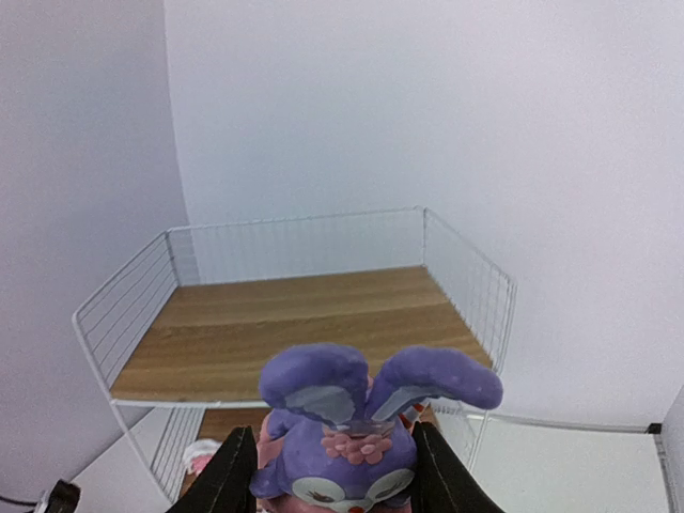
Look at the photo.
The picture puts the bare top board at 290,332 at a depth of 12.0 in.
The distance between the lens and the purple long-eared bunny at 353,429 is 2.8 in.
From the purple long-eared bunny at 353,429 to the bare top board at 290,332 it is 9.4 in.
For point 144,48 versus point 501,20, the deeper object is point 144,48.
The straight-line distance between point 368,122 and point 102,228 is 21.8 in.
